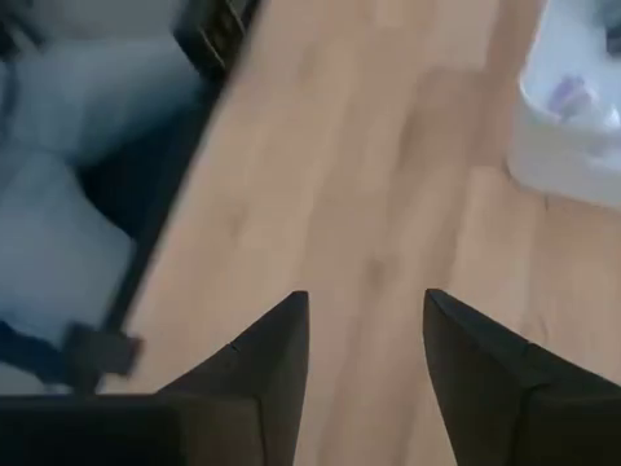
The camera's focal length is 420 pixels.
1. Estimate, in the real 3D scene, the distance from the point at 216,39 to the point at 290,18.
roughly 6.8 cm
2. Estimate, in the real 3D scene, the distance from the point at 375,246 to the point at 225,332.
roughly 10.9 cm
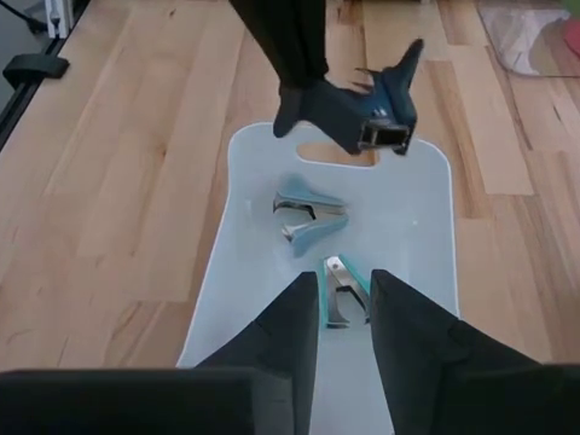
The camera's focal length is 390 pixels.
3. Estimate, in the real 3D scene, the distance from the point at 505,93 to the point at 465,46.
roughly 8.1 cm
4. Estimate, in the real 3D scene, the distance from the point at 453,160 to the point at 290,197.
roughly 15.6 cm
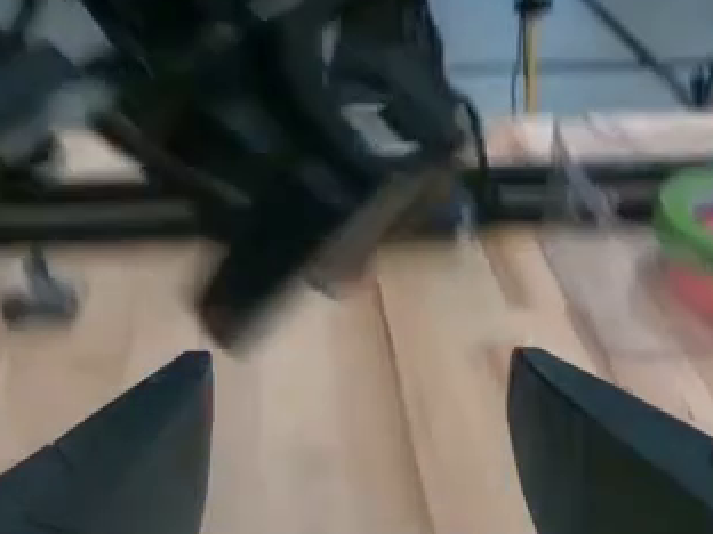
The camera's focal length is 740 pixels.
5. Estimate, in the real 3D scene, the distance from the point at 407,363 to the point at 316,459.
roughly 10.2 cm
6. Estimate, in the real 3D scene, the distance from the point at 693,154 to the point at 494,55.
roughly 212.7 cm
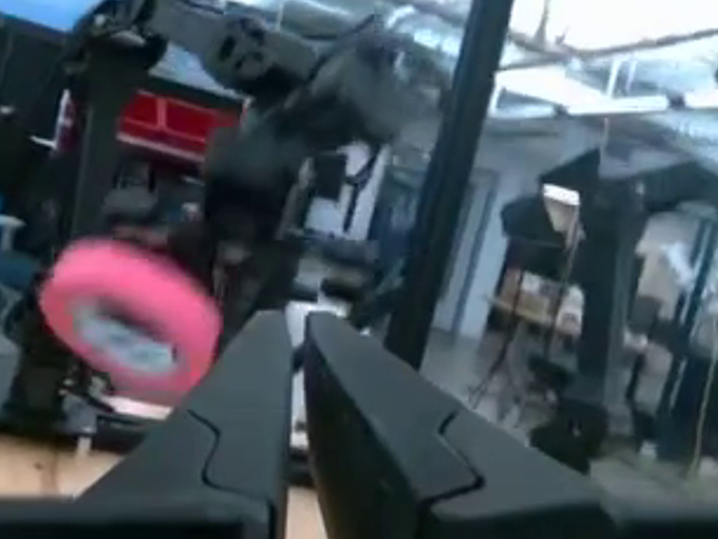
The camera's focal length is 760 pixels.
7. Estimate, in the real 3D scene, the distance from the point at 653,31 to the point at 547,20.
roughly 60.3 cm
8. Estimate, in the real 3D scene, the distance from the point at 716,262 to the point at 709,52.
roughly 123.2 cm
